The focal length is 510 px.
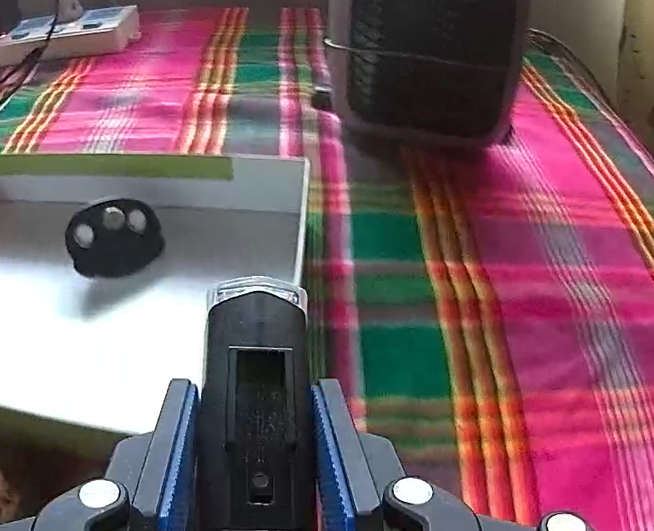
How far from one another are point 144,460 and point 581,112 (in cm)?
42.9

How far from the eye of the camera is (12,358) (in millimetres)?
189

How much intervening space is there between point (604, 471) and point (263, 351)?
6.13 inches

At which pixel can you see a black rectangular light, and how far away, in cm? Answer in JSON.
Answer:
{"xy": [254, 416], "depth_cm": 10.7}

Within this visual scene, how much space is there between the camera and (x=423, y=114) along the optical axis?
29.4 cm

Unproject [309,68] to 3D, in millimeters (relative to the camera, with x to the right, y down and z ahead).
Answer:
(-11, -159, 396)

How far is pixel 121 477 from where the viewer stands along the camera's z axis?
7.9 cm

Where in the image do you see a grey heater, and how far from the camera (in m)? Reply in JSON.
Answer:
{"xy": [428, 41], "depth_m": 0.264}

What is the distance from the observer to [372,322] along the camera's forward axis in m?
0.22

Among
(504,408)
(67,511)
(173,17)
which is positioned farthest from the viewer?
(173,17)

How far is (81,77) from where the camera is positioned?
37.7cm

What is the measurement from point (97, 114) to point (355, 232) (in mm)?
212

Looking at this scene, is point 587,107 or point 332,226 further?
point 587,107

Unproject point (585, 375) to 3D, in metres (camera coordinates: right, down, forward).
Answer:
(0.117, 0.048, 0.206)

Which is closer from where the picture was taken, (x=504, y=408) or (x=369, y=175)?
(x=504, y=408)

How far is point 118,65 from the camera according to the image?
1.298 ft

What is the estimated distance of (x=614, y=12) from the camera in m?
0.56

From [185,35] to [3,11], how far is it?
7.82 inches

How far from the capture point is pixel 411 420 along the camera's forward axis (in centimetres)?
18.9
